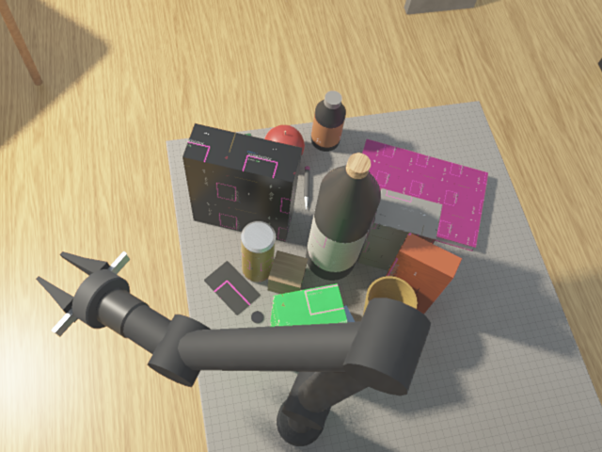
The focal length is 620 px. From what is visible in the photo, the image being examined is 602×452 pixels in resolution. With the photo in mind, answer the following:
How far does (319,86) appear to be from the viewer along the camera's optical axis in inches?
83.93

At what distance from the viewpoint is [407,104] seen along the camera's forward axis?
2127 millimetres

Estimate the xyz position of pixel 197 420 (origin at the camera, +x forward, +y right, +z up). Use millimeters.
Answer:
(1621, -271, -507)

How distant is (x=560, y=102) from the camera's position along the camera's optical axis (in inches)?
85.88

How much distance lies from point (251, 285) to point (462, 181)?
0.438m

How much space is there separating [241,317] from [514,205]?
0.548 meters

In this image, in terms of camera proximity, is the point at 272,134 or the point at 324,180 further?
the point at 272,134

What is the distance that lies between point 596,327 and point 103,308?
5.160ft

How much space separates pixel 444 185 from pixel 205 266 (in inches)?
18.10

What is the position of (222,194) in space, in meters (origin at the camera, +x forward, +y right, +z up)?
(0.988, -0.125, 0.050)

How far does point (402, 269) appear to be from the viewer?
95.3 centimetres

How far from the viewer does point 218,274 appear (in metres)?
1.059

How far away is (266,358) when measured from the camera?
57.1 cm

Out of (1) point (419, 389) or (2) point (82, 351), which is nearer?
(1) point (419, 389)

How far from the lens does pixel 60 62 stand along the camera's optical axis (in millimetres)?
2093

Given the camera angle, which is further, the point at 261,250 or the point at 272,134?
the point at 272,134

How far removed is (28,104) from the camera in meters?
2.010
